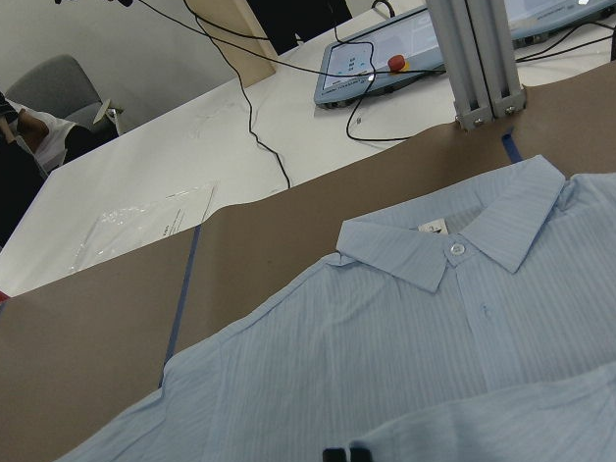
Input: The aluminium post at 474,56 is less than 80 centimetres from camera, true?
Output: Yes.
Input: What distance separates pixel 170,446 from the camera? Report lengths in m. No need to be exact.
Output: 0.41 metres from the camera.
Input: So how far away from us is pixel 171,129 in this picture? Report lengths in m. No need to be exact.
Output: It's 1.18 metres away.
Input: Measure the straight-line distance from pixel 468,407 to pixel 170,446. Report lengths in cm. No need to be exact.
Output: Somewhere around 27 centimetres.
